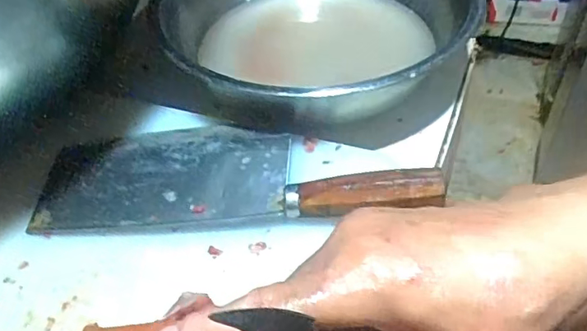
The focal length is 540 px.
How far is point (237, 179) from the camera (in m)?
0.366
